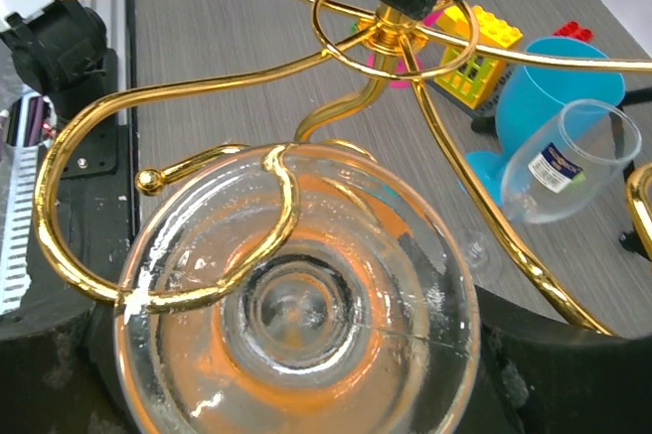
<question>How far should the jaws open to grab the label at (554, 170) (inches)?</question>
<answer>1.0</answer>
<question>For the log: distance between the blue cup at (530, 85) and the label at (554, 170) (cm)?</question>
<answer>11.3</answer>
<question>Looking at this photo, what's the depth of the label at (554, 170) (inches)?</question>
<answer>10.5</answer>
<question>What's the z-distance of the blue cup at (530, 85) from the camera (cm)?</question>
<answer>34.8</answer>
